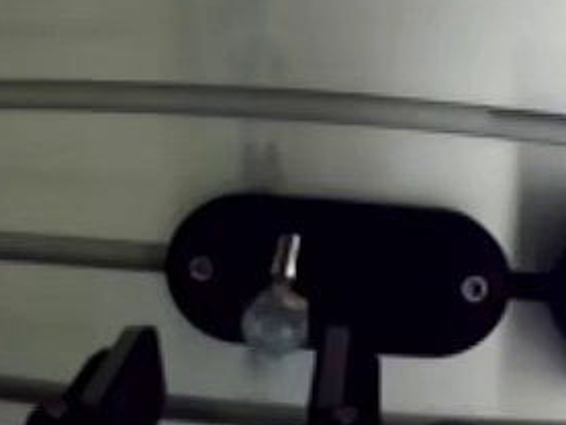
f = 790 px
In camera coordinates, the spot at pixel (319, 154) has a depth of 23.8 cm.
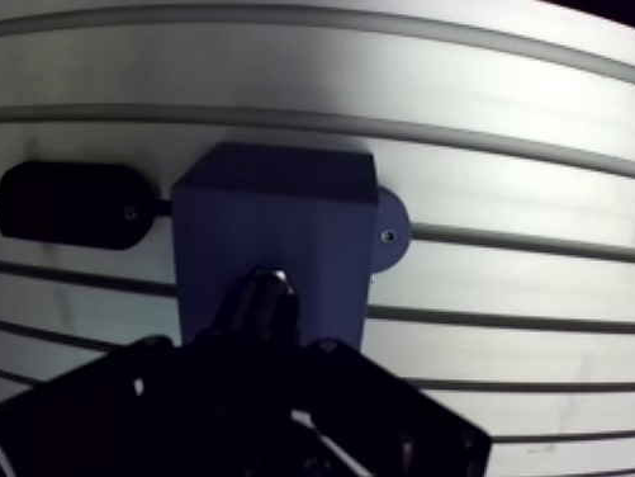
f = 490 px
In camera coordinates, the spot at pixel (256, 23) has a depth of 20.6 cm.
